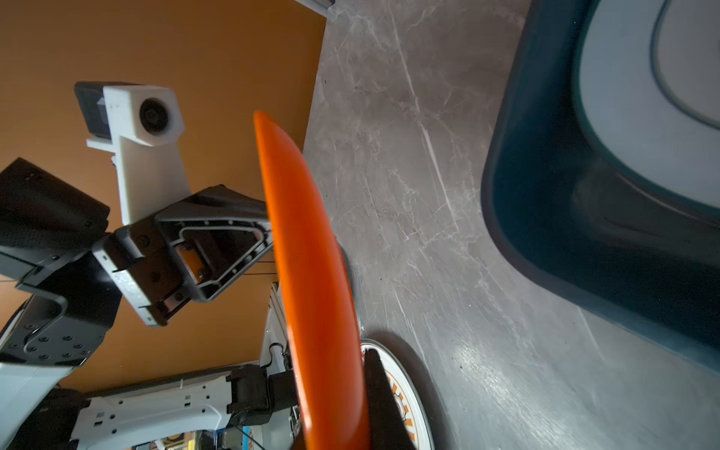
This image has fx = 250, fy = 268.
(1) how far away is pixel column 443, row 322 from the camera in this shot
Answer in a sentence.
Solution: I'd say 256 millimetres.
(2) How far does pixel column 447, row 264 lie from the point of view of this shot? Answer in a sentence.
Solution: That's 258 millimetres.
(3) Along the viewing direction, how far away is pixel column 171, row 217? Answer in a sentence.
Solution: That's 157 millimetres.
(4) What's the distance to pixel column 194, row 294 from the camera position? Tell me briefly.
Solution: 172 millimetres or so.
